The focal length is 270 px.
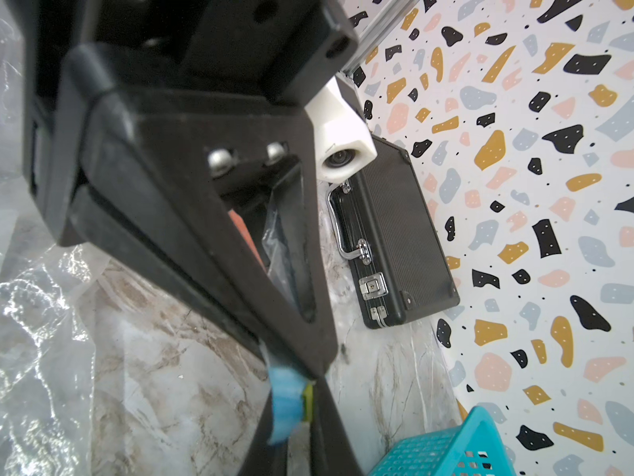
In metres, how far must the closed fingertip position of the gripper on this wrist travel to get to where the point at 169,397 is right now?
0.166

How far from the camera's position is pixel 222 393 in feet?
0.747

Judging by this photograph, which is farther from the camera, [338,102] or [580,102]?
[580,102]

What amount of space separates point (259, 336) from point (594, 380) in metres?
0.531

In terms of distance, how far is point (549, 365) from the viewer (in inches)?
16.80

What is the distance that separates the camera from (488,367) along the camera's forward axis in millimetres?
482

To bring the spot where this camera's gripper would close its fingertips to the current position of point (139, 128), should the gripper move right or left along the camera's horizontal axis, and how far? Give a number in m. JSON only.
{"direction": "left", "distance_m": 0.027}

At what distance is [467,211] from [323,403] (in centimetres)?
52.0

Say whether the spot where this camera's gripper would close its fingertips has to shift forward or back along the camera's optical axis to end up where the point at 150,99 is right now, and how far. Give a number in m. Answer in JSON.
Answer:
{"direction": "back", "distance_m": 0.045}

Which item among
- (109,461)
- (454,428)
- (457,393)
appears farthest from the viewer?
(457,393)

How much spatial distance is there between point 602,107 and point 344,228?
38.7cm

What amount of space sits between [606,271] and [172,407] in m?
0.547

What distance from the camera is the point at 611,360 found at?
1.261 feet

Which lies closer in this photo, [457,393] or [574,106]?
[574,106]

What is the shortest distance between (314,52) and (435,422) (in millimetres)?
492

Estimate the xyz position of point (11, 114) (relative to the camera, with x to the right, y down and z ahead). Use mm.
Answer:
(-238, -89, 191)

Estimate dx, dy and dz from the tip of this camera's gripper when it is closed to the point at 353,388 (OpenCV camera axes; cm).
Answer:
(4.9, 12.1, 23.4)

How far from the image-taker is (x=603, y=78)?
0.395 meters

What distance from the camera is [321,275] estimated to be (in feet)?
0.295

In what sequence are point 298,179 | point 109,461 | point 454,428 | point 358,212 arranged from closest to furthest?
1. point 298,179
2. point 109,461
3. point 454,428
4. point 358,212

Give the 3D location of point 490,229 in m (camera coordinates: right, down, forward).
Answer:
(0.300, -0.013, 0.486)

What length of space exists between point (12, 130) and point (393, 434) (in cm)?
48.0

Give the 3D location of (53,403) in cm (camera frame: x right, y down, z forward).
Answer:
(-16.7, 9.8, 15.9)

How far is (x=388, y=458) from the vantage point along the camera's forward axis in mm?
308

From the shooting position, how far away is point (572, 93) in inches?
16.39

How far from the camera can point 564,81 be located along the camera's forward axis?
1.388ft
